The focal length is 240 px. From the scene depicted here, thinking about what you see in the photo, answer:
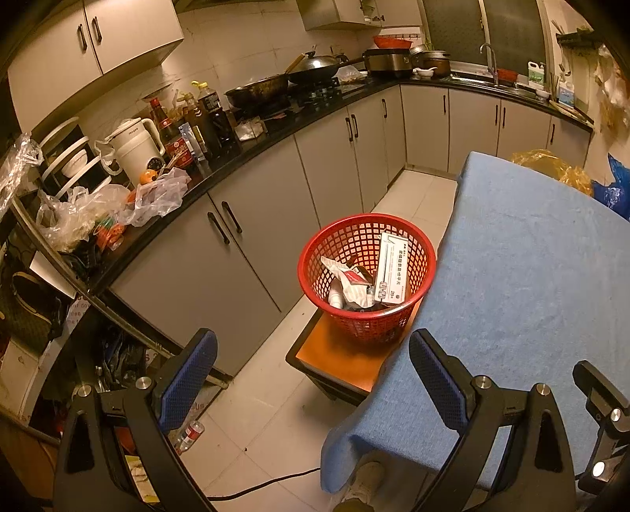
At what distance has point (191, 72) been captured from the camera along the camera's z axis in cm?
78.4

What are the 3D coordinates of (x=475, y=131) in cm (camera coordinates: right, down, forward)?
(109.9, -88.7, 120.0)

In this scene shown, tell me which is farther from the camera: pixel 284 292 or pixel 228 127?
pixel 284 292

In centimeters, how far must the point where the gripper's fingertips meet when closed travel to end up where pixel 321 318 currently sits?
38.2

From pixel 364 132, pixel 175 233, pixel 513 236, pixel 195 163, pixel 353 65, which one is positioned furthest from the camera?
pixel 353 65

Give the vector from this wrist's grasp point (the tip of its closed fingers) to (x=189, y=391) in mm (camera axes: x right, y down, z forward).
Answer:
(-48, 15, -56)

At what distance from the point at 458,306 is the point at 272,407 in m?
0.912

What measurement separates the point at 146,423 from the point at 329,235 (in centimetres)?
39.8

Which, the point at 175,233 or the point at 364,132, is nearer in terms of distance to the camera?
the point at 175,233

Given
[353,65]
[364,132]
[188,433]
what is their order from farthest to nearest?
1. [353,65]
2. [364,132]
3. [188,433]

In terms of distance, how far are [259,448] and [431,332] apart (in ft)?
3.073

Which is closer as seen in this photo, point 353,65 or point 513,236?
point 513,236

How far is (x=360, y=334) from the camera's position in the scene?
38.2 centimetres

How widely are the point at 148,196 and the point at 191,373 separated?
0.609 m

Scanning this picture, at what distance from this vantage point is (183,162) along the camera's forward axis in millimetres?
662

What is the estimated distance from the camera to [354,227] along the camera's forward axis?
43.1 cm

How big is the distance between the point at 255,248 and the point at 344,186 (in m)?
0.591

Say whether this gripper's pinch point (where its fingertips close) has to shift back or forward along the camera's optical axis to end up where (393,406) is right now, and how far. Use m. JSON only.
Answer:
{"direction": "forward", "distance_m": 0.083}

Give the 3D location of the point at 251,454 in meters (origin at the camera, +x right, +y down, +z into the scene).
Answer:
(-0.263, 0.806, 0.754)

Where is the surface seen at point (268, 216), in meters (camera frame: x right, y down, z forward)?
(-0.162, -0.166, 0.854)

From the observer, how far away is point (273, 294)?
103.0 cm

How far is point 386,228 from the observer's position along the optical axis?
1.353 feet

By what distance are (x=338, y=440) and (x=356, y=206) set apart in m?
1.283

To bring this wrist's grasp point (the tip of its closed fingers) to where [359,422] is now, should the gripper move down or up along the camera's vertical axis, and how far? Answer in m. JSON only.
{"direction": "down", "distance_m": 0.135}

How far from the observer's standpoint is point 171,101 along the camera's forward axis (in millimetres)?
784

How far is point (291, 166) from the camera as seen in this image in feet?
2.792

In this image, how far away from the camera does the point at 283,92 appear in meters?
0.908
